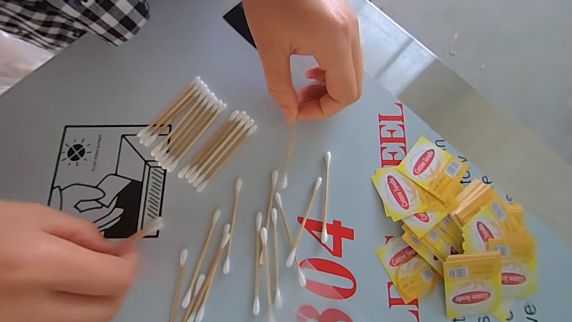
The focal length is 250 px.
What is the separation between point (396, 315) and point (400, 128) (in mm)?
148

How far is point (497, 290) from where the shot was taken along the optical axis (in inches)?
7.12

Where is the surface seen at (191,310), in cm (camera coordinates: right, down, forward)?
(-6.9, 10.8, 17.7)

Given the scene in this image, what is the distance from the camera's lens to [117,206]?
0.195 meters

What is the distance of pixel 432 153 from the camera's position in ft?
0.670

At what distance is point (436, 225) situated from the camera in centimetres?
18.7

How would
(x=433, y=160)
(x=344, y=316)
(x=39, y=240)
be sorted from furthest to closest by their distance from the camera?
1. (x=433, y=160)
2. (x=344, y=316)
3. (x=39, y=240)

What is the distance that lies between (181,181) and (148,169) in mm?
30

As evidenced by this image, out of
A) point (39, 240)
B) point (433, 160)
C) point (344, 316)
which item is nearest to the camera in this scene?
point (39, 240)

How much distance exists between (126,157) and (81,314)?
0.114 metres

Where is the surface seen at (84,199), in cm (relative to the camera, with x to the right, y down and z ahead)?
(-16.0, 3.1, 19.5)

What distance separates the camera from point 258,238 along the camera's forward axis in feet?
0.619

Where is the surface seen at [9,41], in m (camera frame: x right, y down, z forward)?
(-0.643, -0.277, 0.570)

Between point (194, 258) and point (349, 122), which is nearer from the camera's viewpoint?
point (194, 258)

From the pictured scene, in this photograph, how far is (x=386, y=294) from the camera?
0.184 metres

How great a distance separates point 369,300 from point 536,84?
938 millimetres

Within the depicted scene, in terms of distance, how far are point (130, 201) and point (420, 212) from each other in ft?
0.751

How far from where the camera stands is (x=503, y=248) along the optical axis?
0.597 ft

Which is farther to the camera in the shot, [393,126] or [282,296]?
[393,126]

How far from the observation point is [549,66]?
708mm

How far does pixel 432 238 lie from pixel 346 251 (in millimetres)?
65

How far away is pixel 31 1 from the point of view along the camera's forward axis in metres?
0.181

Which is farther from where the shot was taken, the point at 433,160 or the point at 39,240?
the point at 433,160
